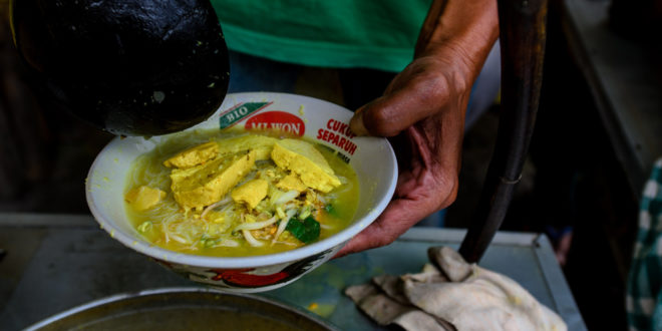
<question>Camera-to-sliced yellow tofu @ <210, 180> range in inches?</question>
<answer>15.3 inches</answer>
<question>What is the range offset of the spot at pixel <318, 113> behind the bowl of soup @ <245, 192> in inches?</question>
<answer>2.7 inches</answer>
<question>What's the camera's distance to the spot at pixel <536, 271> in inches?</question>
<answer>19.4 inches</answer>
<question>distance camera the spot at pixel <123, 27>
Measure in inches.</question>
<answer>12.4 inches</answer>
